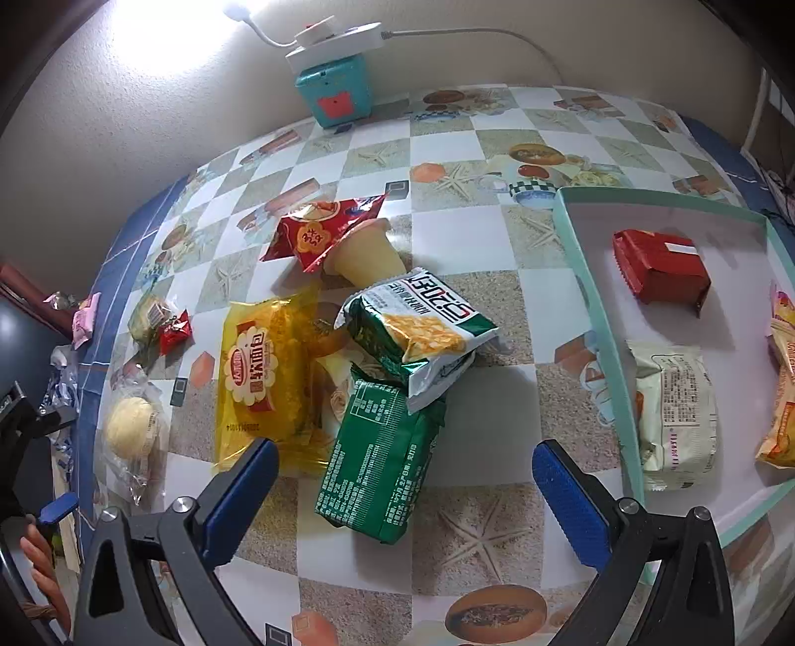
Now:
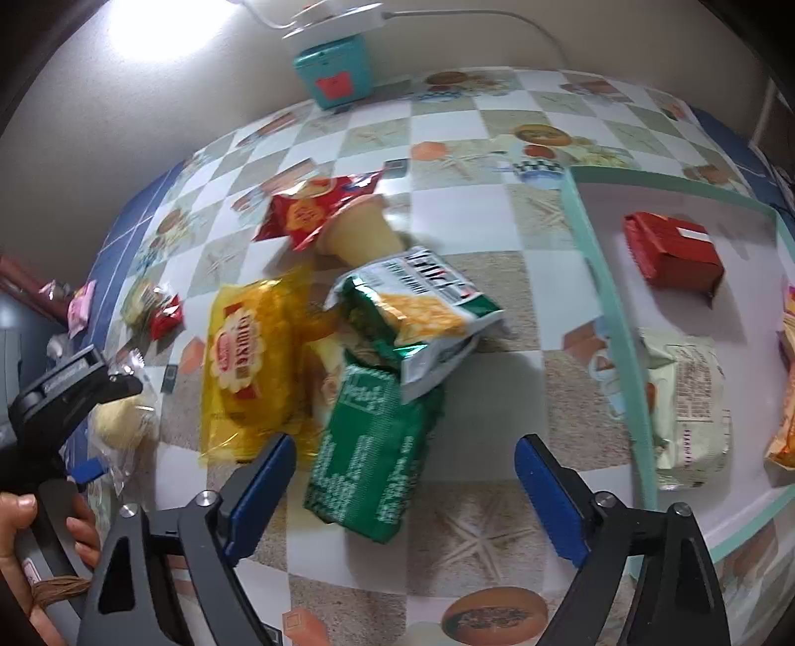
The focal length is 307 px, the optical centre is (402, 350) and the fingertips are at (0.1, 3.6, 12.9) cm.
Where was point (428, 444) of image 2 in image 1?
[431, 452]
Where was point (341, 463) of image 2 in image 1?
[350, 470]
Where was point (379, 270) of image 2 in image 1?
[384, 291]
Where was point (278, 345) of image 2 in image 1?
[290, 361]
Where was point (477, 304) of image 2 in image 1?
[474, 323]
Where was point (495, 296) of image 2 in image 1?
[491, 314]
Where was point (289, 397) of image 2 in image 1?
[301, 410]
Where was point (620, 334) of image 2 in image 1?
[609, 347]
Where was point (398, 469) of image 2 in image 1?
[404, 475]
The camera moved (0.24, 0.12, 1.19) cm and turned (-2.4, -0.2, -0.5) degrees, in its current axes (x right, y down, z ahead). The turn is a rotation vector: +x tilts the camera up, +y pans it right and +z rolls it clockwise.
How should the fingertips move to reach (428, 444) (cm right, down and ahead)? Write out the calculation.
In image 1: (431, 452)
Lens distortion: small
Corrected for the turn = (431, 452) rotated by (2.4, 0.2, 0.5) degrees = (431, 438)
Parallax in y = 438 - 444 = -6 px, too small to triangulate
Depth by eye ~ 14.0 cm
Right of the camera ~ 1.2 cm
Down from the camera ~ 4.5 cm
Offset = (right, down, depth) - fingertips = (1.2, 4.5, 14.0) - (0.1, 3.6, 12.9) = (1.1, 0.9, 1.1) cm
Between the fingers? maybe
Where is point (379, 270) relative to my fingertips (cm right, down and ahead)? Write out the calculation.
In image 1: (384, 291)
Lens distortion: small
Corrected for the turn = (384, 291) rotated by (2.4, 0.2, 0.5) degrees = (385, 277)
Parallax in y = 277 - 270 = 7 px, too small to triangulate
Depth by eye ~ 13.2 cm
Right of the camera = (x - centre x) * depth / focal length = (379 - 402) * 13.2 / 307 = -1.0 cm
Down from the camera = (y - centre y) * depth / focal length = (270 - 350) * 13.2 / 307 = -3.4 cm
Offset = (right, down, depth) - fingertips = (-1.0, -3.4, 13.2) - (0.1, 3.6, 12.9) = (-1.1, -7.0, 0.3) cm
Between the fingers? no
